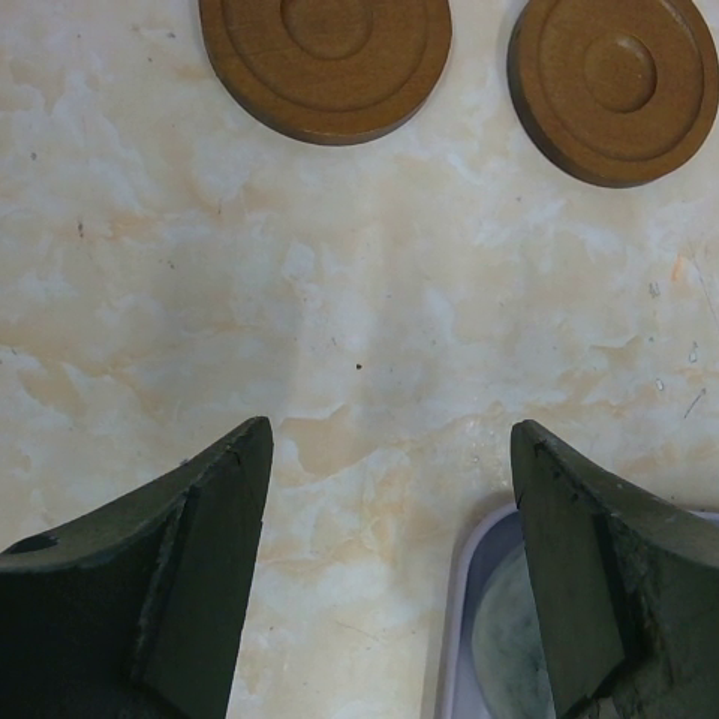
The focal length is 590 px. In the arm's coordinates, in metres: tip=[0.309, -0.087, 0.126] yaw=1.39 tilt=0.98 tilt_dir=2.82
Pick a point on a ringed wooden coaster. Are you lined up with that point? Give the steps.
Ringed wooden coaster: pixel (328, 71)
Going straight down, the gripper lands at: (343, 428)
Offset right in the image ≈ -0.010 m
Offset up in the image ≈ 0.154 m
Image right, in the arm's axes = (cos(yaw), sin(yaw)) = (cos(1.39), sin(1.39)) = (0.180, 0.984)
Image up, in the arm's axes = (-sin(yaw), cos(yaw)) = (-0.984, 0.180)
Move = offset right × image right + offset up × image up = -0.010 × (0.180, 0.984) + 0.154 × (-0.984, 0.180) = (-0.153, 0.018) m
Target = tip + move = (0.309, -0.087) + (-0.153, 0.018) = (0.156, -0.069) m
Distance to move = √((-0.153)² + 0.018²) = 0.154 m
Lined up (within 0.02 m)? 0.154 ≥ 0.02, so no
